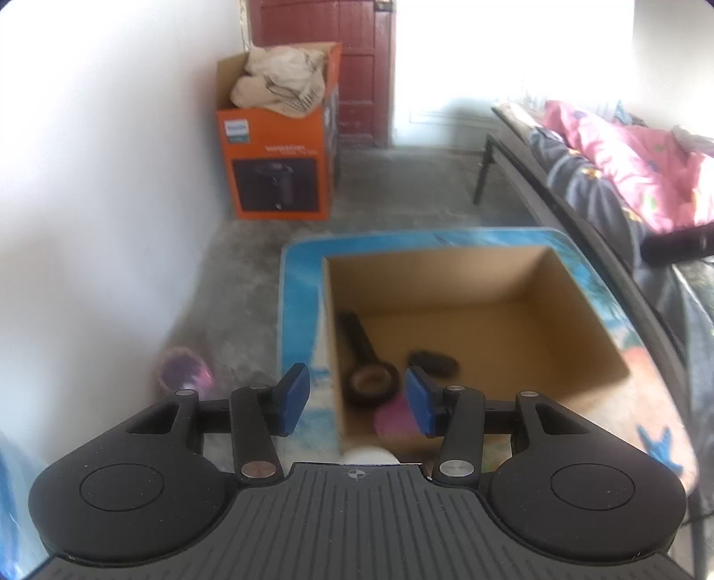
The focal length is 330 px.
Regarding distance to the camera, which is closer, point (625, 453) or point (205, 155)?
point (625, 453)

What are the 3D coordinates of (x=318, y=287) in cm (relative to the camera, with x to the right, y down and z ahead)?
(-6.0, -1.1, 50.3)

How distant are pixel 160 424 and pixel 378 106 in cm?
209.3

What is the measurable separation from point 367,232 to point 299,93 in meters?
0.634

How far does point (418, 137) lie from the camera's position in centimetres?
196.6

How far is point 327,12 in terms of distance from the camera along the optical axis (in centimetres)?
136.0

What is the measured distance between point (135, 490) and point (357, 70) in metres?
2.070

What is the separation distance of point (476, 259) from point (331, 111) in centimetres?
113.1

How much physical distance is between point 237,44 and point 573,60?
6.802 feet

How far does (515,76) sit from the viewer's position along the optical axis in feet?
5.294

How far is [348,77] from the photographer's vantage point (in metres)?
1.662

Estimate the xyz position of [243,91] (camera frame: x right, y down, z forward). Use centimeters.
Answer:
(-43.3, -76.7, 104.3)

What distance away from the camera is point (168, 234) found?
0.974 meters

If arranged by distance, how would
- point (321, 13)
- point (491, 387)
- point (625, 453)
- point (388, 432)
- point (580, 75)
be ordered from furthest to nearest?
point (580, 75) → point (321, 13) → point (491, 387) → point (388, 432) → point (625, 453)

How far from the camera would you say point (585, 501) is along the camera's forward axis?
46mm

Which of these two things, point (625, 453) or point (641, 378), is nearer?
point (625, 453)

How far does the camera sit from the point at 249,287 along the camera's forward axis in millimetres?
1170

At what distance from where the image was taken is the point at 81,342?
0.561 m

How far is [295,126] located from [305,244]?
2.545 feet

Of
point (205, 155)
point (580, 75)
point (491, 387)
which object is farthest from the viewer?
point (580, 75)

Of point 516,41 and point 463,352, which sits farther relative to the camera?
point 516,41

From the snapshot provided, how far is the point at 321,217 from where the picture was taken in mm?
1434

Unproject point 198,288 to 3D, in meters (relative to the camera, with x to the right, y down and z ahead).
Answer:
(-0.602, -0.027, 1.166)
